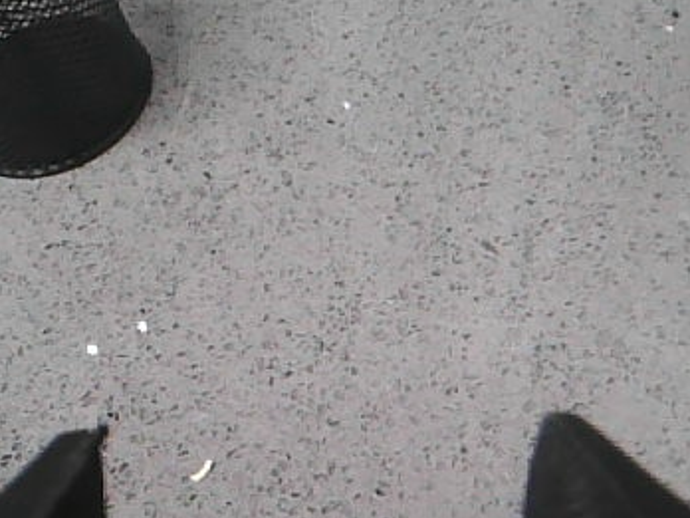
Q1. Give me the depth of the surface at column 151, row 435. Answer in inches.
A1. 12 in

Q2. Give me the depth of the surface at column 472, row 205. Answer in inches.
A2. 13 in

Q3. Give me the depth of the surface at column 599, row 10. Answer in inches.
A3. 14 in

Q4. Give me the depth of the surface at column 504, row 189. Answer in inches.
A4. 13 in

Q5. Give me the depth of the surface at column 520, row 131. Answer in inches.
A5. 13 in

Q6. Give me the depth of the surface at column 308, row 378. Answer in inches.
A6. 12 in

